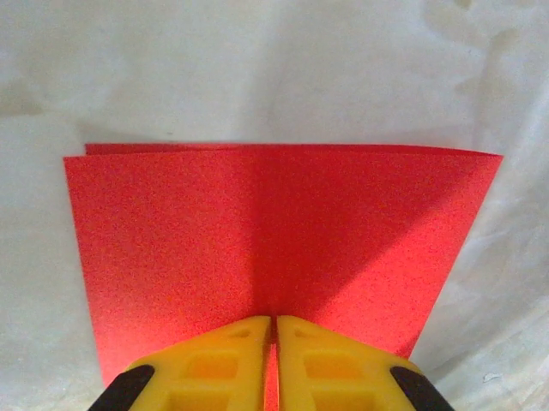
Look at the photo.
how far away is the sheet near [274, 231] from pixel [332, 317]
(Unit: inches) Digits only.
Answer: 1.5
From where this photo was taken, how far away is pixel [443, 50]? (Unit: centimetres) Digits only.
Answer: 7.5
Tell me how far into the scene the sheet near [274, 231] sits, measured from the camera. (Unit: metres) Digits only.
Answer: 0.078
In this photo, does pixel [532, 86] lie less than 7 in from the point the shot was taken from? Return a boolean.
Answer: true
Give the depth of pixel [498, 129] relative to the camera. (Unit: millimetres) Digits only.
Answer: 94
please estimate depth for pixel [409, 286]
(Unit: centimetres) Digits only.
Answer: 10.7
